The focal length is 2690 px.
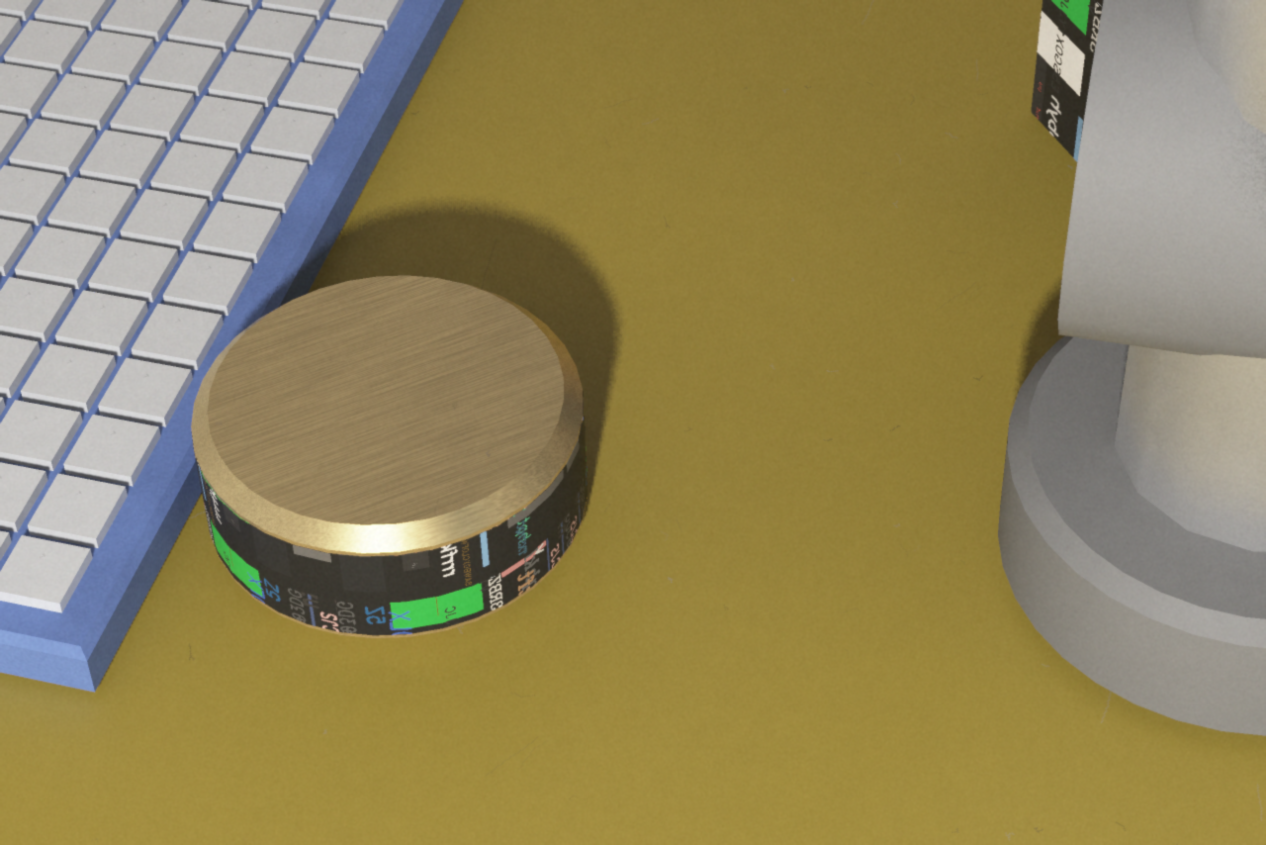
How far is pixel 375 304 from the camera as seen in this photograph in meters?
0.602

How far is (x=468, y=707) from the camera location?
564 mm

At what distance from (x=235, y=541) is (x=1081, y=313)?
188mm

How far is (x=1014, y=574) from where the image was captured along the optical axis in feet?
1.886

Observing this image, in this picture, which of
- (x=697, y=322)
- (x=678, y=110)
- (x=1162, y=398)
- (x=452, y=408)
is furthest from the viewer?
(x=678, y=110)

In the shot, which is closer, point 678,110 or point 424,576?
point 424,576

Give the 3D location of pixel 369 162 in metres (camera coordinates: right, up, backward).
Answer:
(-0.067, 0.066, -0.683)

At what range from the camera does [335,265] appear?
2.178 ft

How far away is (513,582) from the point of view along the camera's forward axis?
0.575 metres

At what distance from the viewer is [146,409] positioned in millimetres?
605

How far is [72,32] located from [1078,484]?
304 mm

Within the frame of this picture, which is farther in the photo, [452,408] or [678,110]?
[678,110]

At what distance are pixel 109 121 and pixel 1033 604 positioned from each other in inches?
10.70

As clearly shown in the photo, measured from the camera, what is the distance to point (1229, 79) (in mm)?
473

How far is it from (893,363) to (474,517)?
0.127 m

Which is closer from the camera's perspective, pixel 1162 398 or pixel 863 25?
pixel 1162 398

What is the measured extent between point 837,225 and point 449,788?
0.194 m

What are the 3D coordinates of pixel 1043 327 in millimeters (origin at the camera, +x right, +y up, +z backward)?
(98, 23, -643)

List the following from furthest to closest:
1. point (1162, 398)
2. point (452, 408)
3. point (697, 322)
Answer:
point (697, 322)
point (452, 408)
point (1162, 398)

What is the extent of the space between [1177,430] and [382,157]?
0.802ft

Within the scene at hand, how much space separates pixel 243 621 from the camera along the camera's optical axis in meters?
0.582

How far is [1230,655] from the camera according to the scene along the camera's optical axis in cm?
53.4

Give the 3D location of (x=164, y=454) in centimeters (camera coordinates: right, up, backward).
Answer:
(-10.4, -0.7, -59.9)
